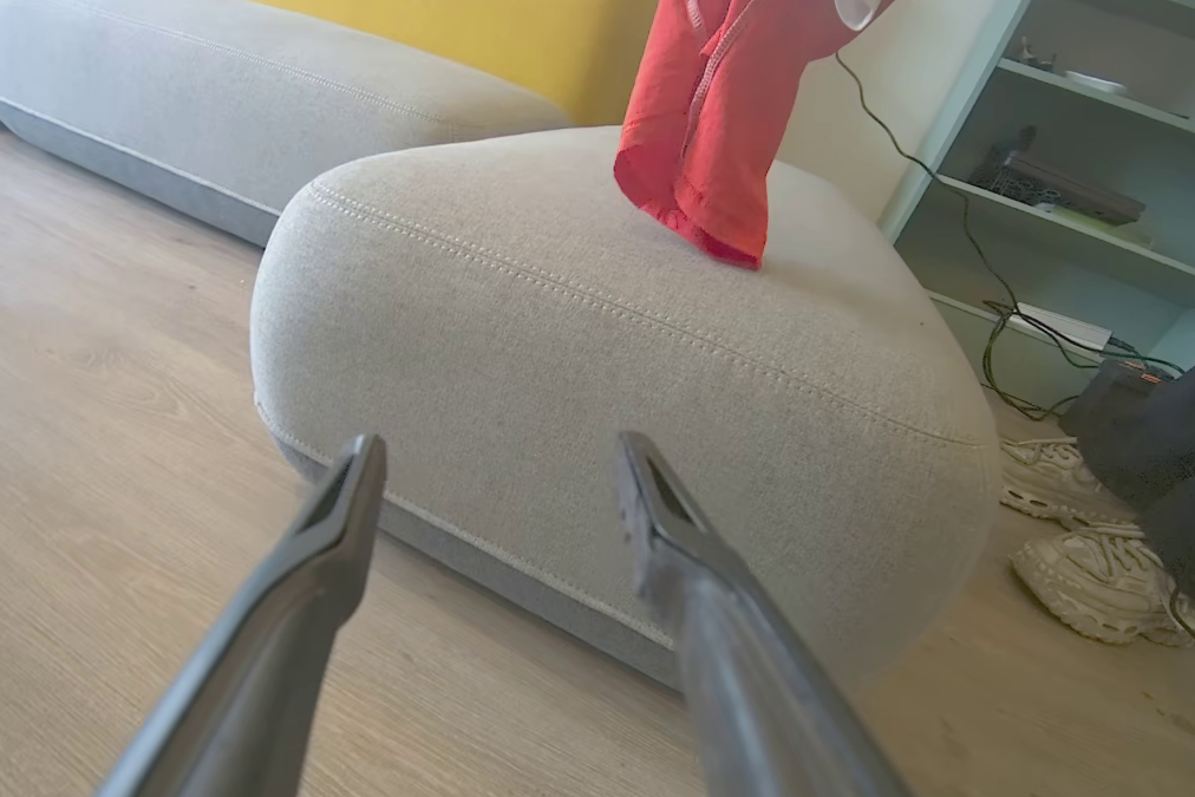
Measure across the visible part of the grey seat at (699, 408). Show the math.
Real size ≈ 51.7 cm
Edge pixels: (299, 193), (977, 558)
Apparent size = √((977 − 299)² + (558 − 193)²) = 770 px
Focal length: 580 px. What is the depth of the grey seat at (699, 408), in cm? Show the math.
Depth = focal length × real size ÷ apparent size = 580 × 51.7 ÷ 770 = 38.9 cm
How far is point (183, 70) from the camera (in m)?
0.906
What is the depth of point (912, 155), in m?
1.367
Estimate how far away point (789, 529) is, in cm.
34.9
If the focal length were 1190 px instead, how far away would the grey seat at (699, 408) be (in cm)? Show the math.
Depth = focal length × real size ÷ apparent size = 1190 × 51.7 ÷ 770 = 79.9 cm
